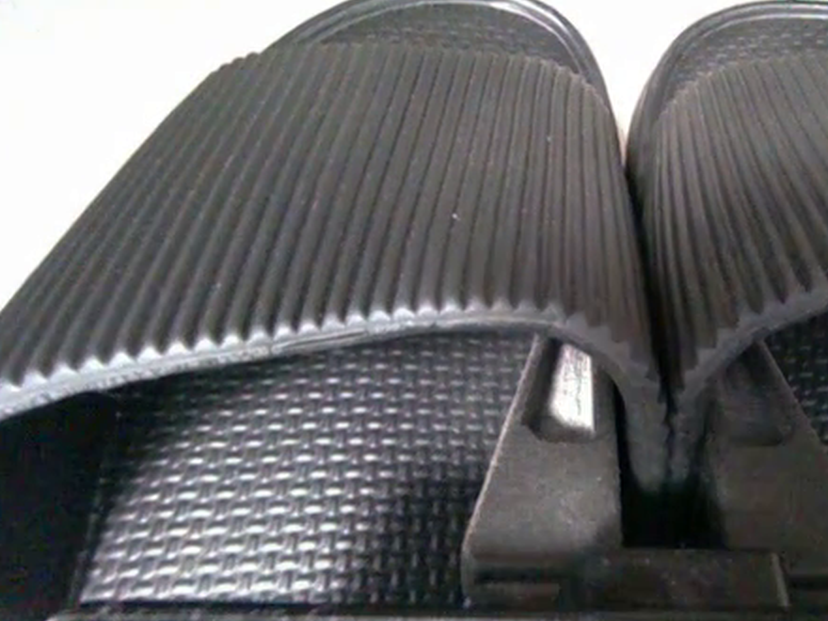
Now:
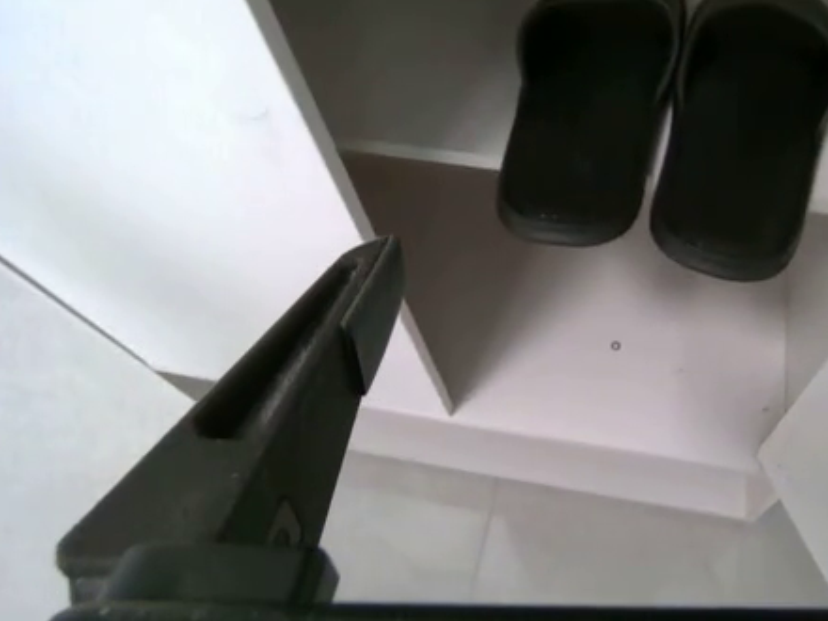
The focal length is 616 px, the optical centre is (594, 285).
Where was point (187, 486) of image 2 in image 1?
on the gripper
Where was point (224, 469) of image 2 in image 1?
on the gripper
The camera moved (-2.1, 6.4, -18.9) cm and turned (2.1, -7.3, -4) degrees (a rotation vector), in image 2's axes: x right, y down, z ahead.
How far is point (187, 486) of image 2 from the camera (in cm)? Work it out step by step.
Same point in image 1: it moves with the camera, so can't triangulate
Depth ~ 6.7 cm
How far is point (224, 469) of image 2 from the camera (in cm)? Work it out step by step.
Same point in image 1: it moves with the camera, so can't triangulate
Depth ~ 6.9 cm
